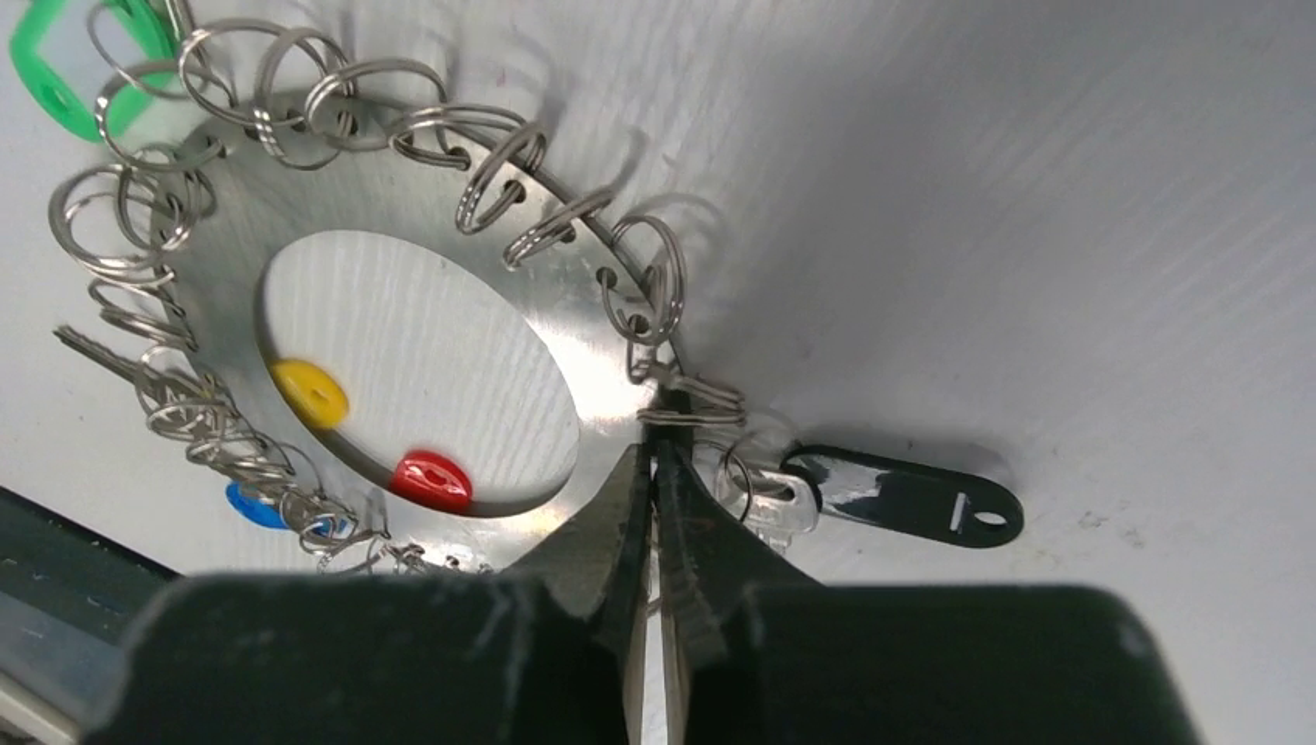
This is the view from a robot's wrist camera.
<question>If the green-tagged key at 61,65 stays put and the red key at 432,481 is nudged sideways toward it, is the red key at 432,481 nudged right or left?</question>
<answer>left</answer>
<question>Which is horizontally closer to the image's right edge, the red key at 432,481 or the green-tagged key at 61,65?</question>
<answer>the red key</answer>
<question>After rotating the image 180 degrees, would the yellow key at 312,391 be shown higher than the green-tagged key at 61,65?</question>
<answer>yes</answer>
<question>Taking the top-left corner as the origin, which would have the minimum y pixel coordinate, the red key at 432,481 or the green-tagged key at 61,65?</question>
<answer>the green-tagged key</answer>
